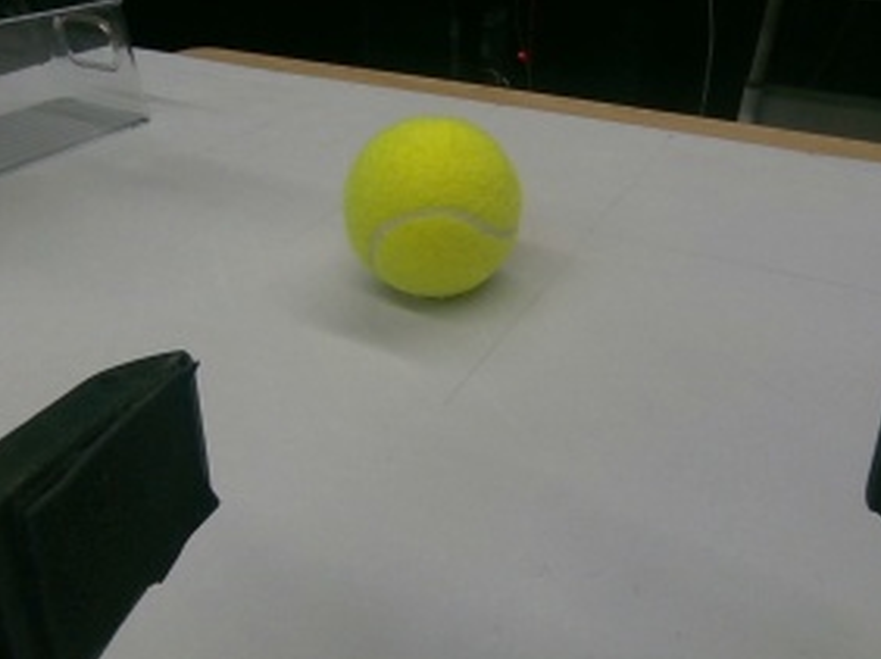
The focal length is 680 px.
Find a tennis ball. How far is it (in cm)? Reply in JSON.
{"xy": [432, 192], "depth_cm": 22.5}
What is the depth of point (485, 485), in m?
0.19
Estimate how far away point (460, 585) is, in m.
0.16
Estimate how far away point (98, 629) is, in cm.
6.6
